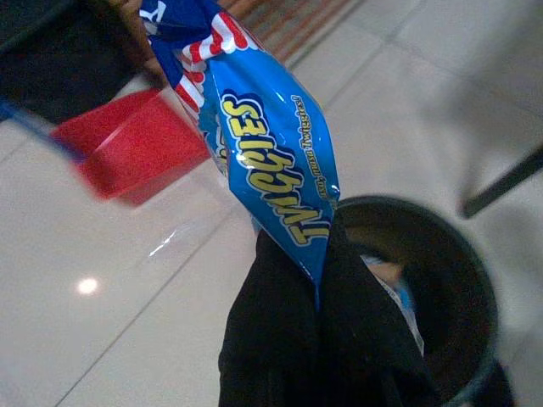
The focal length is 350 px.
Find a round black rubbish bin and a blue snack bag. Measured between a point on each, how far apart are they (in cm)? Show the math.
Round black rubbish bin: pixel (444, 273), depth ≈ 45.6 cm
Blue snack bag: pixel (263, 127), depth ≈ 7.6 cm
Difference across the image ≈ 25.6 cm
Depth difference = 45.6 − 7.6 = 38.0 cm
Straight-line distance = √(difference across the image² + depth difference²) = √(25.6² + 38.0²) = 45.8 cm
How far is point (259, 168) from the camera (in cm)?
7.6
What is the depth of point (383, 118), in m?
0.73
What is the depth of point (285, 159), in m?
0.08
